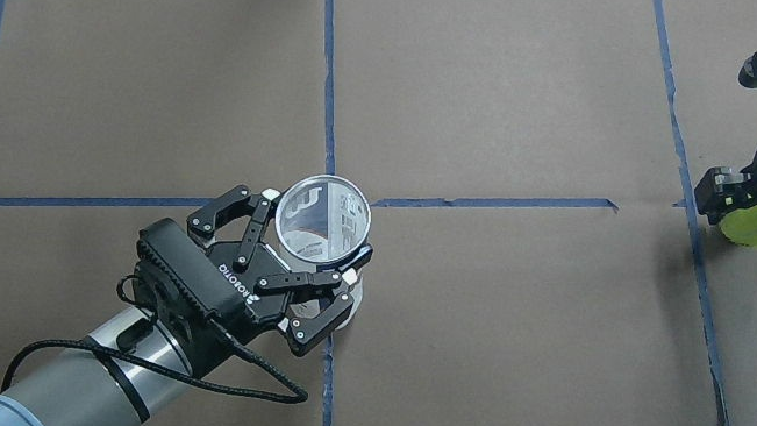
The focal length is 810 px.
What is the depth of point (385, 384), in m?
0.822
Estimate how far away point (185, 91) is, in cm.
94.5
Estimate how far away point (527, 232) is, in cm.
89.1
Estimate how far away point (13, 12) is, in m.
0.977
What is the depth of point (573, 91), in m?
0.947
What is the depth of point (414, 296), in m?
0.857
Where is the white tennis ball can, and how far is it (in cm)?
(322, 219), 74.7 cm
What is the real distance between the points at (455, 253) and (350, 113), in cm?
21.0
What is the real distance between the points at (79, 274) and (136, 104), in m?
0.215
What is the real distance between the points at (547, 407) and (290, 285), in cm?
33.5
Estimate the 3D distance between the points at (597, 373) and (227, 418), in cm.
37.8
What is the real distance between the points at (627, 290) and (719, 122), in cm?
24.4
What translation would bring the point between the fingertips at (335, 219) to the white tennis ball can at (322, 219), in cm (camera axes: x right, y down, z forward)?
-1.3, -0.7, 6.9
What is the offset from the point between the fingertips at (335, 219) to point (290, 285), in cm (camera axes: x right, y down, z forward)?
-3.4, 5.6, -5.2
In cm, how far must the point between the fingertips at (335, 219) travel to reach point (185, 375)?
18.6
